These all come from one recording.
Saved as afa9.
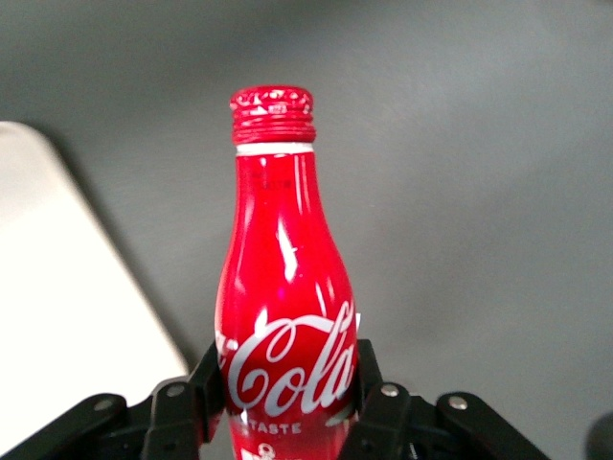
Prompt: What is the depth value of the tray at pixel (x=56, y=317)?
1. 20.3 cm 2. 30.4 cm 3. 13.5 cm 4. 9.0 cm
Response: 2

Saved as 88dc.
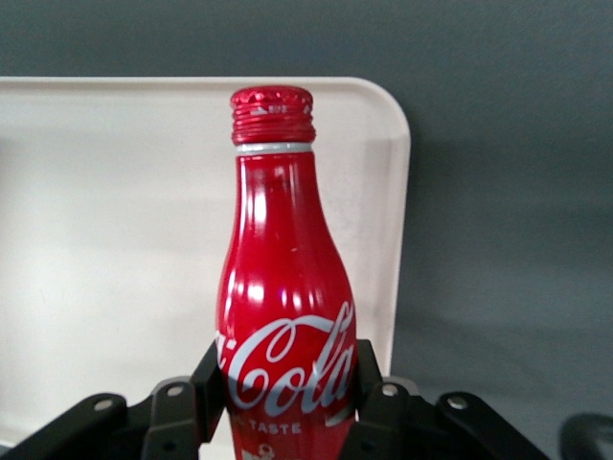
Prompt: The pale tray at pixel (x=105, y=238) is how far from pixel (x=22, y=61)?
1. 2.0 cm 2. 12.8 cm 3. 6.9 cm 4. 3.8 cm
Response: 2

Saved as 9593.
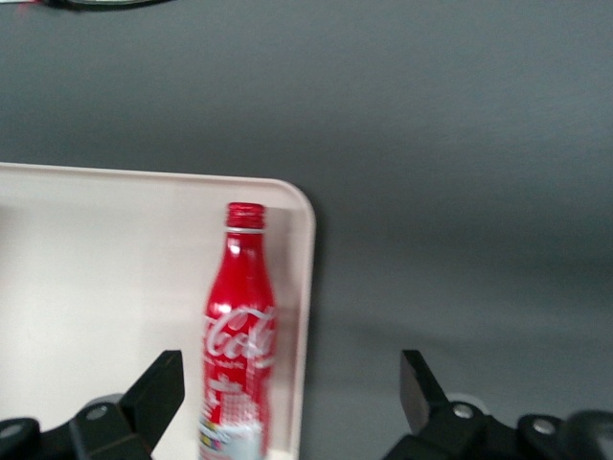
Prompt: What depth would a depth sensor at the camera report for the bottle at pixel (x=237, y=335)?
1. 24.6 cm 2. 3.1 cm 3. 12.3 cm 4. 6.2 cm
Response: 1

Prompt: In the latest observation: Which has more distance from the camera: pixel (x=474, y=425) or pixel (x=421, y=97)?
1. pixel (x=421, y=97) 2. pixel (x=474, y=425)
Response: 1

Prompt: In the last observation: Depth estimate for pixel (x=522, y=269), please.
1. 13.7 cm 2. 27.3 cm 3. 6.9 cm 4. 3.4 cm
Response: 2

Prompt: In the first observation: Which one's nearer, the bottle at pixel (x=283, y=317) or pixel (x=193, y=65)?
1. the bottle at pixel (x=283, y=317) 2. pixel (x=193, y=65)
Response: 1

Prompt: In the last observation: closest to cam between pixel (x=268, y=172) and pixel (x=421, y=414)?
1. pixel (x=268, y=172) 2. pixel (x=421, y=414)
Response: 2

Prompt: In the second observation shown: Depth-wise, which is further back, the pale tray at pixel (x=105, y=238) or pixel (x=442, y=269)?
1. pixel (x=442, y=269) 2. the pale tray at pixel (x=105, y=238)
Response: 2

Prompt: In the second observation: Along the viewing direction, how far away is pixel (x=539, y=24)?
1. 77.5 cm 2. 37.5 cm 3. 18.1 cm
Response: 3

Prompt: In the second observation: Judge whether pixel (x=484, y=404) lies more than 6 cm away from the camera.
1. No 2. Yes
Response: 2

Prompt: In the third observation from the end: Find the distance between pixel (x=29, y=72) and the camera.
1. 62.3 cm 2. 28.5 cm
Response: 2

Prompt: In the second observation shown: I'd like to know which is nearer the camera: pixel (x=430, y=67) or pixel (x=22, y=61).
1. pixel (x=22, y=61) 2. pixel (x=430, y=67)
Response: 2

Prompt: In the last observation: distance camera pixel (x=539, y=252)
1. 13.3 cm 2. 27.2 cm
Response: 2

